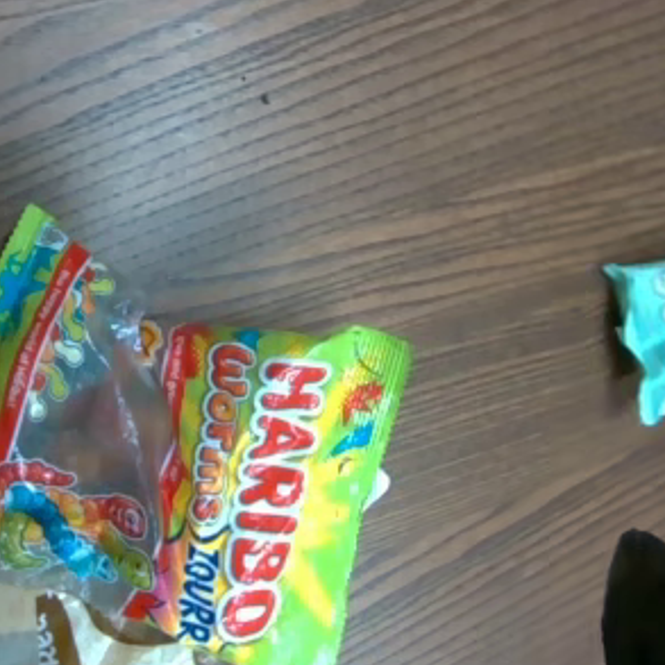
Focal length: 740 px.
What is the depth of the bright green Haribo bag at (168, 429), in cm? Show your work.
Actual size ~ 11.4 cm
Opposite edges: (103, 610), (206, 326)
Size in pixels = sqrt((206 - 103)**2 + (610 - 326)**2) = 302 px
Depth = focal length * actual size / size in pixels = 740 * 11.4 / 302 = 27.9 cm
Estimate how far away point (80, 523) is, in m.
0.275
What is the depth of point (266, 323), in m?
0.345
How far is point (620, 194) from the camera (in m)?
0.388
